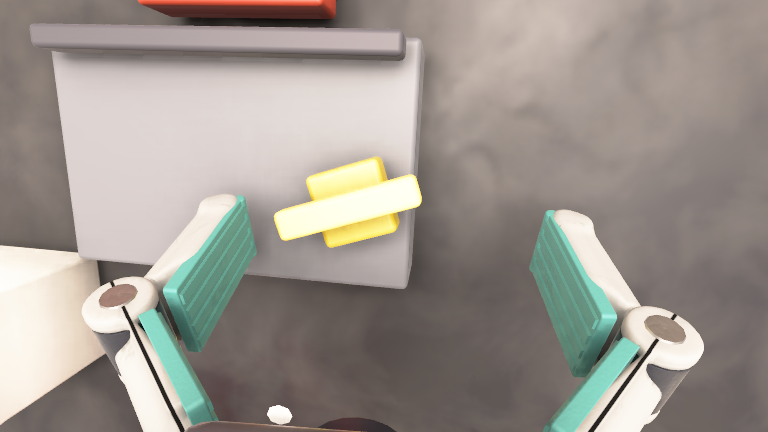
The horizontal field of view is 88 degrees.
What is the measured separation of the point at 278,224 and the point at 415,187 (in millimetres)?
46

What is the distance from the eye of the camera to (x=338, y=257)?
153 millimetres

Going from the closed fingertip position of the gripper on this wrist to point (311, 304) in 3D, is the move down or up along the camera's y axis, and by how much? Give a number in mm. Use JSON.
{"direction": "down", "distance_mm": 37}

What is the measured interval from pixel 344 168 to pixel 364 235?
0.92 inches

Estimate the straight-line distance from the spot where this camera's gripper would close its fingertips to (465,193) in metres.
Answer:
0.05

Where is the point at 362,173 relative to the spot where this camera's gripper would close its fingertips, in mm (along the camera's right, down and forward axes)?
(-10, -19, -5)

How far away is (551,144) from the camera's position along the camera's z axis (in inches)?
6.30

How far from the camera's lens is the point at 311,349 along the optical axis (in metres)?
0.20

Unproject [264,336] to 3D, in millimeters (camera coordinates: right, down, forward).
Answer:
(-59, 59, 197)

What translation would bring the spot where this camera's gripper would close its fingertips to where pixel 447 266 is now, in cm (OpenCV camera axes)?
(2.5, 1.7, 4.0)

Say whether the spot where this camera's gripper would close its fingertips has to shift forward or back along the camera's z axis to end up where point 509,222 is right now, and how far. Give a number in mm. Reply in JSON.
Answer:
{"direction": "forward", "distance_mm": 33}

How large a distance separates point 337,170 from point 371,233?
0.078ft

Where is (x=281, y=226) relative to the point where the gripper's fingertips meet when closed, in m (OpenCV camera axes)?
(-0.036, -0.002, -0.007)

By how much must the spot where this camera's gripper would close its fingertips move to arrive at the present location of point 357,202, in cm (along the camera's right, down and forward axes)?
(-1.1, -0.9, -1.2)

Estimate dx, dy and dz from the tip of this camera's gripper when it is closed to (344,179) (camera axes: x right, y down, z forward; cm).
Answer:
(-1.6, -1.7, -0.4)

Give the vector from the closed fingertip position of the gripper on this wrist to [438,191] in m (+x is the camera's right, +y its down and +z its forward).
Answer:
(0.020, -0.015, 0.034)

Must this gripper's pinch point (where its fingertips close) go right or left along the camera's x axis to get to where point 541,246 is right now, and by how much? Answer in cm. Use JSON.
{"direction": "right", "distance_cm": 4.8}

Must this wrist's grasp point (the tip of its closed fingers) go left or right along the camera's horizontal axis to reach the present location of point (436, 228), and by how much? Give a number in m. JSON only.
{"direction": "right", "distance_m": 0.020}

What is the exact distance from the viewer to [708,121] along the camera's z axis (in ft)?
0.49

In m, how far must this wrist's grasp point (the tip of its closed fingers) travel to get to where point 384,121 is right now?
0.04
